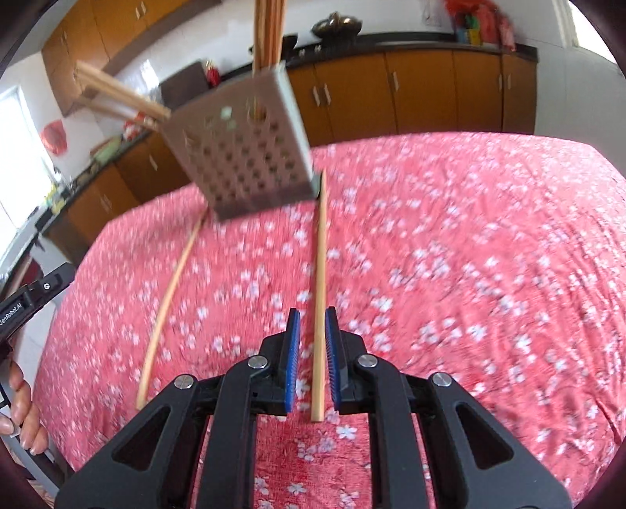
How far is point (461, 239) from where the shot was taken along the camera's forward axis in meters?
0.171

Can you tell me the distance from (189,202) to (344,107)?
112.5cm

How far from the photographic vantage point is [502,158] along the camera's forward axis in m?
0.231

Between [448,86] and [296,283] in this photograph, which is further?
[448,86]

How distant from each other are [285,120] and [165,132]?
0.397 ft

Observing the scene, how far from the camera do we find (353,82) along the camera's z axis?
40.41 inches

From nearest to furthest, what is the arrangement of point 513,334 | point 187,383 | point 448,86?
point 187,383
point 513,334
point 448,86

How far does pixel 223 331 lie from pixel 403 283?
0.462ft

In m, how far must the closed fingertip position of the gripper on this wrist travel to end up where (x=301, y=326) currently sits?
0.036

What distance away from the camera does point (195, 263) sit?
24.1cm

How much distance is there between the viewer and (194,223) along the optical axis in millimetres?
299

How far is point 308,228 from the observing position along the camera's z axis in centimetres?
22.8

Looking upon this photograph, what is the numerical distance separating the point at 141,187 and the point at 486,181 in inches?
78.19

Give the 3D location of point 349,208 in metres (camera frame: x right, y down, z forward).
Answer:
(0.036, -0.046, 0.233)

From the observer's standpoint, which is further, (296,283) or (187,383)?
(296,283)

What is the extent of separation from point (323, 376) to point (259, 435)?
0.057m

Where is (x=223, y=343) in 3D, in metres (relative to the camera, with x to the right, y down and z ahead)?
(-0.068, 0.067, 0.166)

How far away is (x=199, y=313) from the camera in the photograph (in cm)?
19.2

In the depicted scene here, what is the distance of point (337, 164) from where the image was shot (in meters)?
0.296

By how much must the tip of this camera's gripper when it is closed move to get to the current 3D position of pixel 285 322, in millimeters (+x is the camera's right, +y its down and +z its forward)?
(-21, 11, 37)

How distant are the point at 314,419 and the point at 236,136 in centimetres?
23.3

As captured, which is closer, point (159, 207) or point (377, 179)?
point (377, 179)

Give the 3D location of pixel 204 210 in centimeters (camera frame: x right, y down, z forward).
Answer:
(-15.5, -6.4, 31.7)

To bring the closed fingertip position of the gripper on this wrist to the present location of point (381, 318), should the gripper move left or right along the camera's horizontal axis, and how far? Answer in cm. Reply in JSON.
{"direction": "right", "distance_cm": 4.4}

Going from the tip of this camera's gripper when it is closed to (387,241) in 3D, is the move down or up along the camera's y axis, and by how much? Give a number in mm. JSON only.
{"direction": "up", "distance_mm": 47}

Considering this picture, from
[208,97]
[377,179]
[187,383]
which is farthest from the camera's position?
[377,179]

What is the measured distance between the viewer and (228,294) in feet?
0.651
